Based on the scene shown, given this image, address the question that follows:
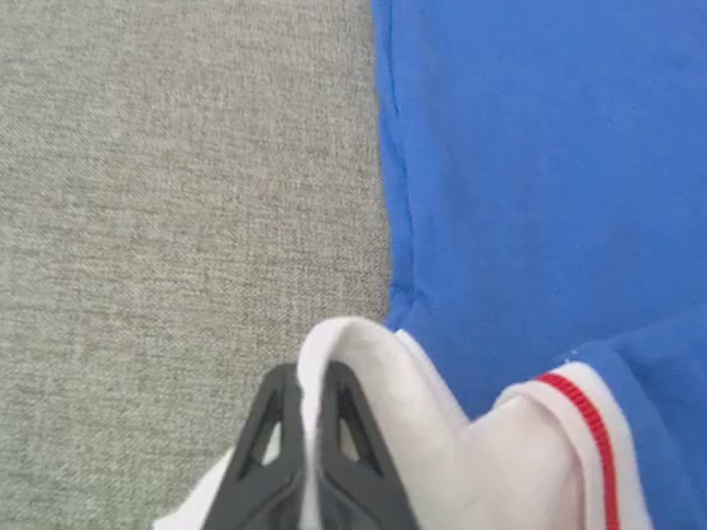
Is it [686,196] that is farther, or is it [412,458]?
[686,196]

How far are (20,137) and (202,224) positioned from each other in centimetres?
5.1

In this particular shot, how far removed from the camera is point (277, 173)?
163 millimetres

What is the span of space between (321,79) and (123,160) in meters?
0.062

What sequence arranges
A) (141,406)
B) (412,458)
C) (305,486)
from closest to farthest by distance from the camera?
(305,486), (412,458), (141,406)

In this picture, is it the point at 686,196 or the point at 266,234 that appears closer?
the point at 266,234

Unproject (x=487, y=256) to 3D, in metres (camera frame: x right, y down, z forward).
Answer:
(0.034, -0.002, 0.161)

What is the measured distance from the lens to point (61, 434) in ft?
0.399

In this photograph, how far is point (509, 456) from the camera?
0.353 feet

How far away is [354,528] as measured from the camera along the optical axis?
0.069 m

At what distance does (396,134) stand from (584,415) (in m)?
0.094

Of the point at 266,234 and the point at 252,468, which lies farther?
the point at 266,234

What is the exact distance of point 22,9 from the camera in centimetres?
17.8

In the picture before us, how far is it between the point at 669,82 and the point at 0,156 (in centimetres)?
20.7

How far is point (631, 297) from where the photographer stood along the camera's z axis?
0.165 meters

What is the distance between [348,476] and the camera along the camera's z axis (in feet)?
0.249

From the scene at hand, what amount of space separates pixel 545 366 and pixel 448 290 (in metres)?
0.030

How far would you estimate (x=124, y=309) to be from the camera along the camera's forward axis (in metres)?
0.136

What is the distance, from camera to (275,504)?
0.072m

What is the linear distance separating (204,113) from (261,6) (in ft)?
0.162

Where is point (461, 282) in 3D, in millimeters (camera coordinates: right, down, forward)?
(26, 5, 153)

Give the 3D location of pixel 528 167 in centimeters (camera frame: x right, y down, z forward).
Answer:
(5.0, -2.7, 18.1)

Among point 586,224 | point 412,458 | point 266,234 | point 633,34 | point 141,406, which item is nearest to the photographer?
point 412,458
